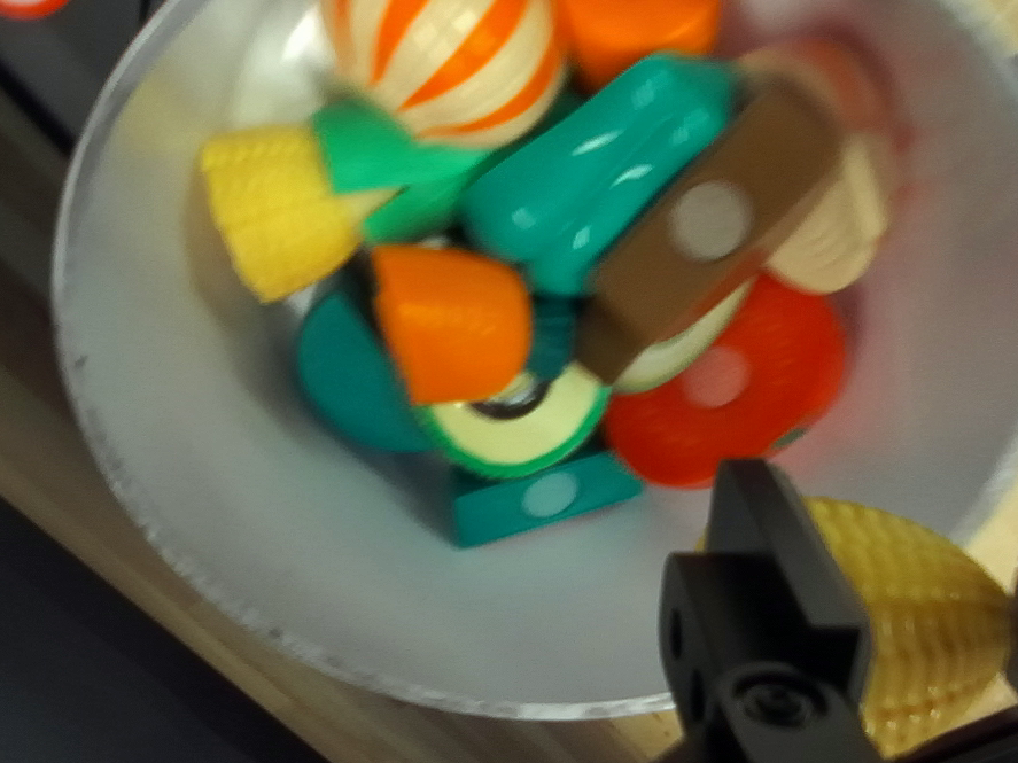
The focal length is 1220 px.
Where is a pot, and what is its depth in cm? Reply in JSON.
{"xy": [243, 506], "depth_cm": 28.7}
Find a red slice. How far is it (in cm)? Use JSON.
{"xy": [741, 391], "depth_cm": 28.5}
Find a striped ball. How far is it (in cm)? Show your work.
Pixel: (447, 25)
Opposite edges: (325, 33), (557, 33)
Span in pixels = 557 − 325 = 232 px
Actual span ≈ 4.5 cm
Distance = focal length × actual span / span in pixels = 1220 × 4.5 / 232 = 23.7 cm
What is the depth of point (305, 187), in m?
0.260
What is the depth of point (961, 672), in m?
0.152
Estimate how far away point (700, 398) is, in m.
0.287
